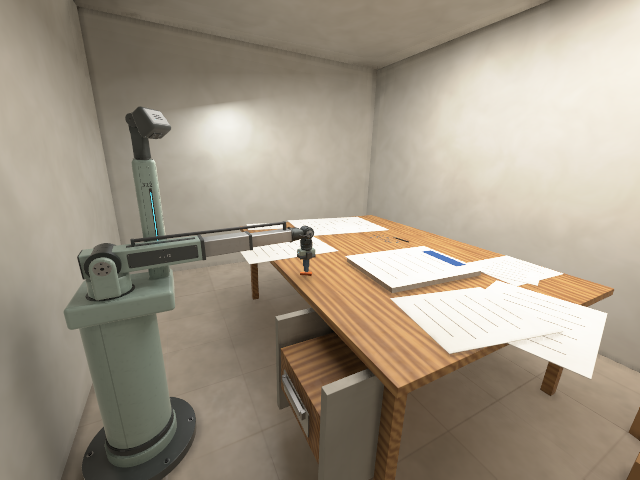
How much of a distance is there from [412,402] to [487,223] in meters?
1.990

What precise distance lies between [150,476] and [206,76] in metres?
3.438

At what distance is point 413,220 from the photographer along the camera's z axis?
12.170 ft

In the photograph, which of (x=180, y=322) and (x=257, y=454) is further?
(x=180, y=322)

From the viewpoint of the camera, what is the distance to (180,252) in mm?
1171

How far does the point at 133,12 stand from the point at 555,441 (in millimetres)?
4487

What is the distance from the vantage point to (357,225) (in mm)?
2835

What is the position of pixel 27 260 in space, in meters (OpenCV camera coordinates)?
(-1.252, 0.088, 1.188)

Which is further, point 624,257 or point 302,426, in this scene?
point 624,257

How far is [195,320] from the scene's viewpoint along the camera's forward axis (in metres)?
2.453

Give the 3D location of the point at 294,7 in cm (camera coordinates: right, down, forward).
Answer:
(-22.1, -201.5, 240.5)

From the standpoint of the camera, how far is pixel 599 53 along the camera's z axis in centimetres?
198.2

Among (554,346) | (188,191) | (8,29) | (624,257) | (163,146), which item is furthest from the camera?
(188,191)

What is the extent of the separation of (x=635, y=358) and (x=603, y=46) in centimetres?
223.1

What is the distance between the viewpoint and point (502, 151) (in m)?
2.628

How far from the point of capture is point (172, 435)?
54.59 inches

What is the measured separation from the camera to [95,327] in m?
1.062

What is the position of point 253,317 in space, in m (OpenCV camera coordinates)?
(-0.605, 0.705, 2.524)

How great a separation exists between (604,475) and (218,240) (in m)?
2.125

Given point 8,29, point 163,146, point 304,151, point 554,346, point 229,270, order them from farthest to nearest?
point 304,151, point 229,270, point 163,146, point 8,29, point 554,346

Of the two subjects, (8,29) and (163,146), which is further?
(163,146)

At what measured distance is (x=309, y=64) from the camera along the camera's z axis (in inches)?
139.79

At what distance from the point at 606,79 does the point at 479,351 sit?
2.320 m
